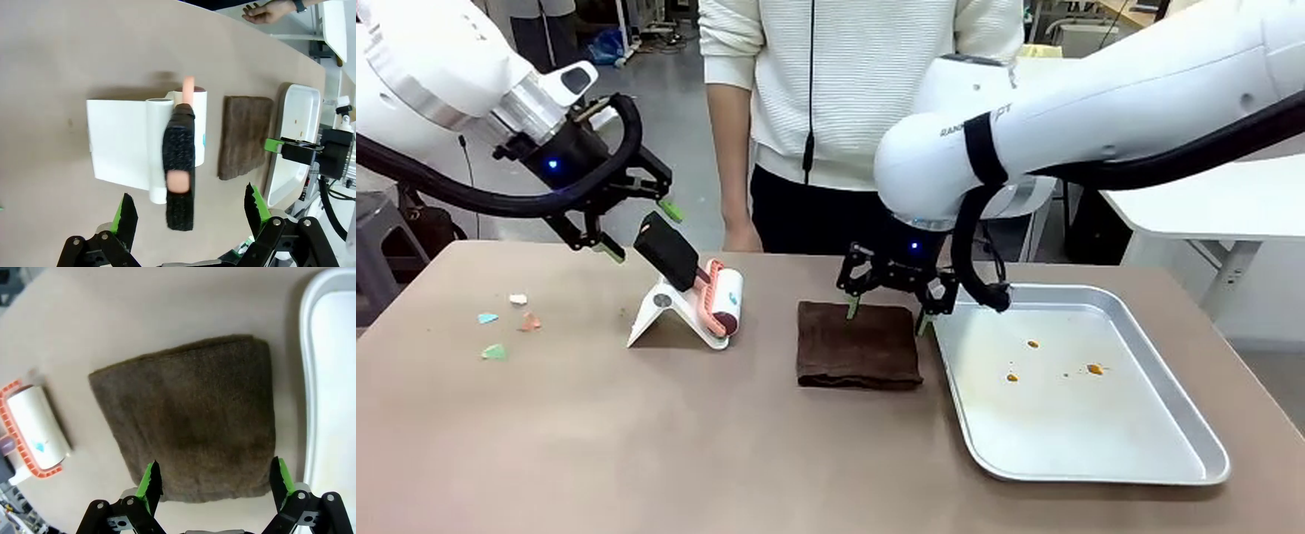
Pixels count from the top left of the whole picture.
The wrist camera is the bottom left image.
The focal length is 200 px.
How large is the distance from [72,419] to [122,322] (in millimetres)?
144

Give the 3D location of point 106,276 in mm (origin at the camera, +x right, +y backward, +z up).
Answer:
(-63, -154, 121)

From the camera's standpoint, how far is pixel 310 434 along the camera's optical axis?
0.132 metres

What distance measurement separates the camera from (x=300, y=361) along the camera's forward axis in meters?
0.137

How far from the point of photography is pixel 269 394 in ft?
0.491

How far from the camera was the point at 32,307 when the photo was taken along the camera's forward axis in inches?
7.54

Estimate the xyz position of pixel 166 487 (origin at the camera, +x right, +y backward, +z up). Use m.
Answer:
(-0.009, -0.213, -0.089)

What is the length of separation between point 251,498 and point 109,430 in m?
0.183

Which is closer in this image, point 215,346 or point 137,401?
point 215,346

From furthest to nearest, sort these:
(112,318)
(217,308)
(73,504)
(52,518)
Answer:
(52,518) → (73,504) → (112,318) → (217,308)

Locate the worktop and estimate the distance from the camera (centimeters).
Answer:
(140,312), 16.1 centimeters

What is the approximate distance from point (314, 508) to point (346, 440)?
0.130 metres

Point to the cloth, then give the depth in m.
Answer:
(194, 417), 0.174 m

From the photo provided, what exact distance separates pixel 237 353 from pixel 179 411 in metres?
0.070

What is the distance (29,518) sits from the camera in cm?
142.1

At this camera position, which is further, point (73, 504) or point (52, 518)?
point (52, 518)

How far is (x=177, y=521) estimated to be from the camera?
0.265m

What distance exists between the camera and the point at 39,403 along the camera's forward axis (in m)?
0.216

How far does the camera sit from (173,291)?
14.6cm
